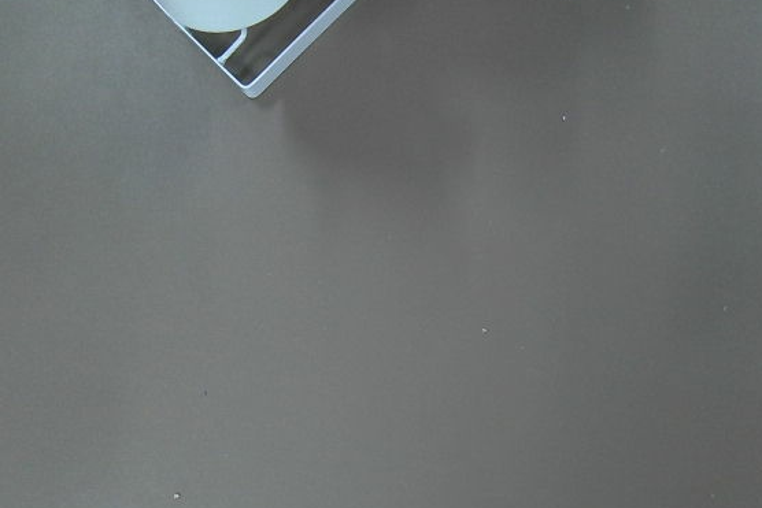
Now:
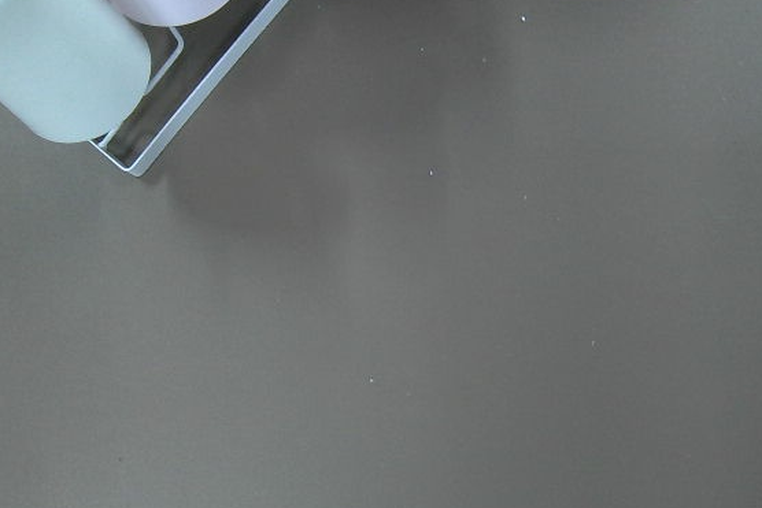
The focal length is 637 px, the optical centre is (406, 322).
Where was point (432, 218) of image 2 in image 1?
[561, 165]
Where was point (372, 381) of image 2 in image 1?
[483, 331]
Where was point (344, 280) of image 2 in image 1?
[462, 222]
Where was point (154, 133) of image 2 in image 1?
[274, 54]
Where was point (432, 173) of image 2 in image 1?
[565, 118]
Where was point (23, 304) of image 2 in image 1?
[118, 221]
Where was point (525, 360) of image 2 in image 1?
[650, 322]
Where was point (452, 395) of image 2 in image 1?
[569, 352]
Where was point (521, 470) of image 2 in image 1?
[638, 439]
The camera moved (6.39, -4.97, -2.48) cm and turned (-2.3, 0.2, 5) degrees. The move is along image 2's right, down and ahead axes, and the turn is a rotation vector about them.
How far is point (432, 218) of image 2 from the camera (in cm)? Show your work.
Same point in image 1: (561, 165)
Lens distortion: small
Corrected for the turn = (561, 165) rotated by (2.3, -0.2, -5) degrees = (545, 125)
Parallax in x = 545 - 432 = 113 px
Pixels from centre = 545 - 406 = 139 px
Depth = (focal length * move right - pixels from centre * move ahead) / parallax = (637 * 6.39 - 139 * (-2.48)) / 113 = (4070.43 - (-344.72)) / 113 = 4415.15 / 113 = 39.1 cm
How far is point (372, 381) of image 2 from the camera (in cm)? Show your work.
Same point in image 1: (483, 331)
Lens distortion: small
Corrected for the turn = (483, 331) rotated by (2.3, -0.2, -5) degrees = (480, 299)
Parallax in x = 480 - 372 = 108 px
Pixels from centre = 480 - 406 = 74 px
Depth = (focal length * move right - pixels from centre * move ahead) / parallax = (637 * 6.39 - 74 * (-2.48)) / 108 = (4070.43 - (-183.52)) / 108 = 4253.95 / 108 = 39.4 cm
